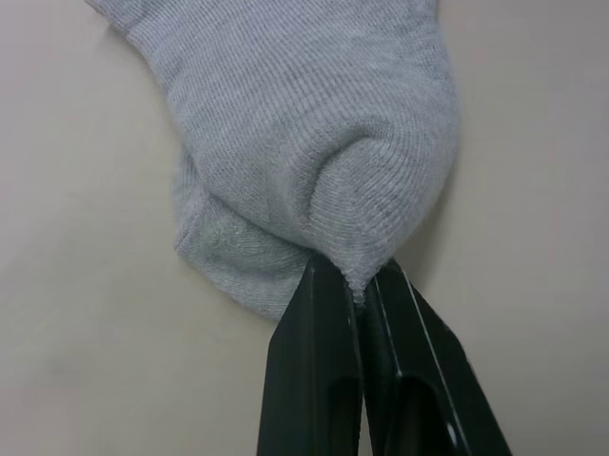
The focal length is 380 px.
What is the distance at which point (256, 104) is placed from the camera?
3.63 inches

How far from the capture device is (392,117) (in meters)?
0.08

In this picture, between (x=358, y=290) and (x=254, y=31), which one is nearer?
(x=358, y=290)

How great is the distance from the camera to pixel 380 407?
0.206 ft

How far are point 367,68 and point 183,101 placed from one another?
0.06m

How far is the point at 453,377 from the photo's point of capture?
5.8cm

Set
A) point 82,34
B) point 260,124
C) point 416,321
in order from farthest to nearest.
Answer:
point 82,34, point 260,124, point 416,321

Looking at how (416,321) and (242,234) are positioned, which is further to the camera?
(242,234)

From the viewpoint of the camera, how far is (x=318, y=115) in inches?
3.19

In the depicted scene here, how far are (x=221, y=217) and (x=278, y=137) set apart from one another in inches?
1.24

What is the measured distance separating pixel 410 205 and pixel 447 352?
30mm

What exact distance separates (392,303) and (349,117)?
3.9 cm

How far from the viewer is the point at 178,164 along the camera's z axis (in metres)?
0.11

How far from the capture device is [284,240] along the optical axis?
9.9 cm

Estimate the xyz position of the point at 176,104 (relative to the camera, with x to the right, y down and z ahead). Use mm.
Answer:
(-40, -38, 115)

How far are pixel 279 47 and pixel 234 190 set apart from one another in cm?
3.8

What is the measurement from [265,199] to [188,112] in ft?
0.13

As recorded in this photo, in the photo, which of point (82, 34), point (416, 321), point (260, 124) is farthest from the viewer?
point (82, 34)

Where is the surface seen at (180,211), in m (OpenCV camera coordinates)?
(-0.038, -0.005, 0.113)

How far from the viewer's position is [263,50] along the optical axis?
9.6 centimetres

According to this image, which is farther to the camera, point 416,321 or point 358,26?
point 358,26

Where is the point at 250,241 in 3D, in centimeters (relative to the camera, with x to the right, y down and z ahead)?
(-1.5, 0.4, 10.3)

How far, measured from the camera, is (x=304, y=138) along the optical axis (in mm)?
80
